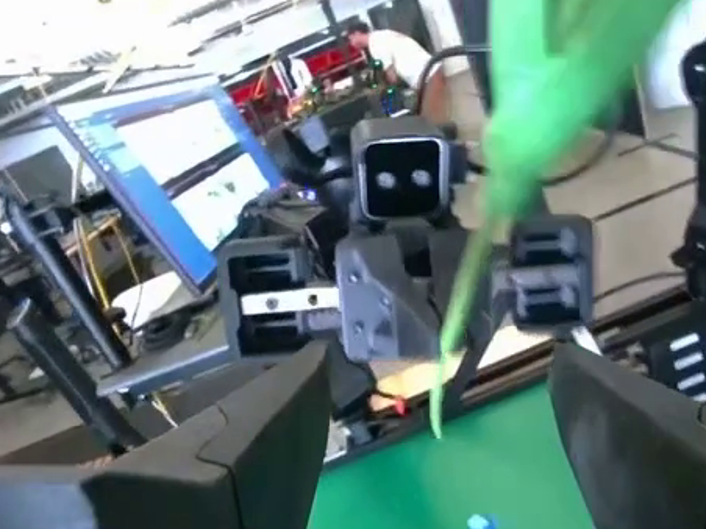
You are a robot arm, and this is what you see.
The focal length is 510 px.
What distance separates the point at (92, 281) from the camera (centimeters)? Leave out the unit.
118.1
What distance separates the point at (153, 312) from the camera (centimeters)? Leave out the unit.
134.8
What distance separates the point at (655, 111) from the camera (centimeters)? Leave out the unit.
374.7
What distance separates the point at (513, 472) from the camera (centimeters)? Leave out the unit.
65.9
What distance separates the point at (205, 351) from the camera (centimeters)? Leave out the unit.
108.9
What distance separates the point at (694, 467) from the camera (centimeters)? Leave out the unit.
5.8
